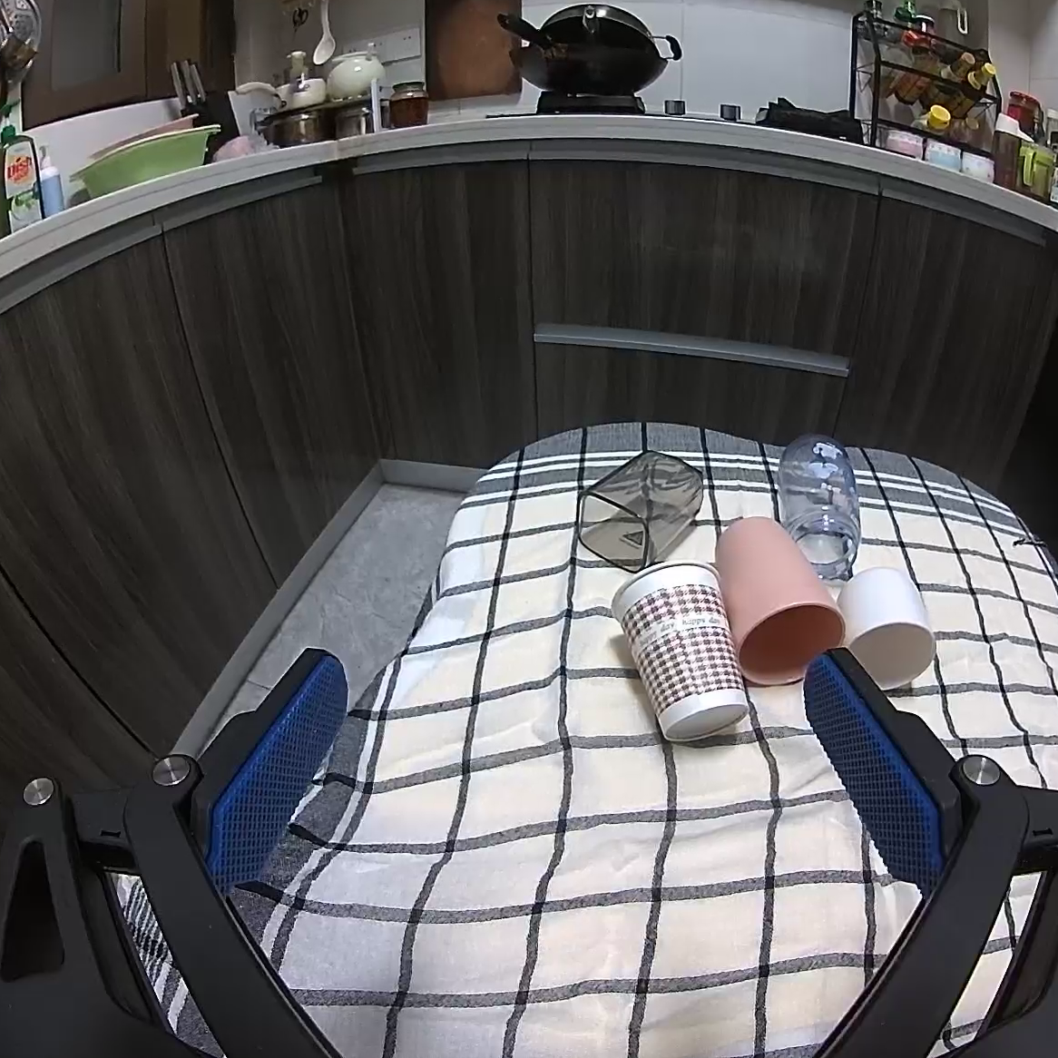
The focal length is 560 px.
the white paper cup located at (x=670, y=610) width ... 58 millimetres
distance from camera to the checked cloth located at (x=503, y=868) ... 244 millimetres
